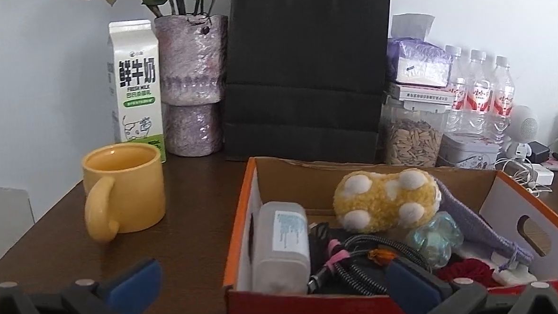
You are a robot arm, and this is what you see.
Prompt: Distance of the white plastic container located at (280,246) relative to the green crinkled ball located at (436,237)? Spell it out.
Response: fifteen centimetres

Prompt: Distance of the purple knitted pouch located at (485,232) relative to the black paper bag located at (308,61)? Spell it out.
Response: thirty-seven centimetres

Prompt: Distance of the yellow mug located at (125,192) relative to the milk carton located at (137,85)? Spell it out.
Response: twenty-two centimetres

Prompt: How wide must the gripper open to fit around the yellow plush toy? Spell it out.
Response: five centimetres

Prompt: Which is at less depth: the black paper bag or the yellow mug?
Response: the yellow mug

